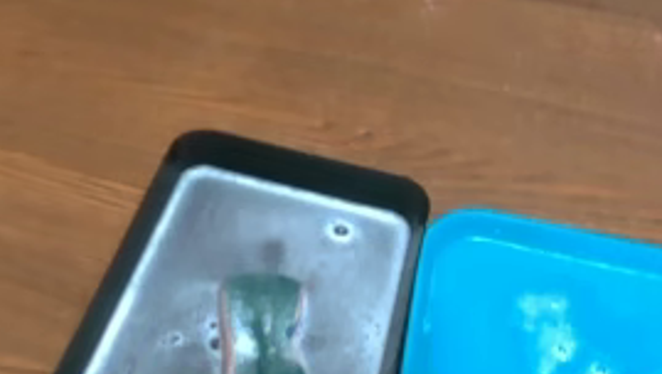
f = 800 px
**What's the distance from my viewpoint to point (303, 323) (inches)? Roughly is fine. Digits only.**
20

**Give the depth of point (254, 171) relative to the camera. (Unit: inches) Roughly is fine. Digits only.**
23

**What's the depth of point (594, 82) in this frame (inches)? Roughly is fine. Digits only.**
29

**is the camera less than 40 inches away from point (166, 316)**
Yes

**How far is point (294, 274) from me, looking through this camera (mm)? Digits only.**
543

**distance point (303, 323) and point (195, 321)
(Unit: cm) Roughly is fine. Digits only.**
7

